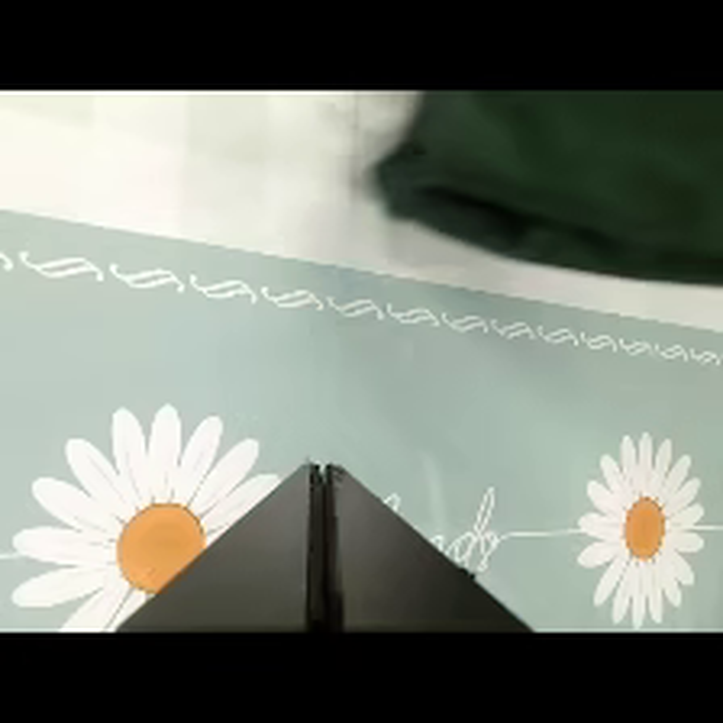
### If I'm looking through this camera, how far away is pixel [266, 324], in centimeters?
Depth: 35.2 cm.

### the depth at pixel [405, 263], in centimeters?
It's about 39.2 cm away.

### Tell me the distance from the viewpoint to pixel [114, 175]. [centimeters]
31.8 cm from the camera.

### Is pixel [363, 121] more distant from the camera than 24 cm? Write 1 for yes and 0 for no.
1

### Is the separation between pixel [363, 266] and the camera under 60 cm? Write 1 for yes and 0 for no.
1

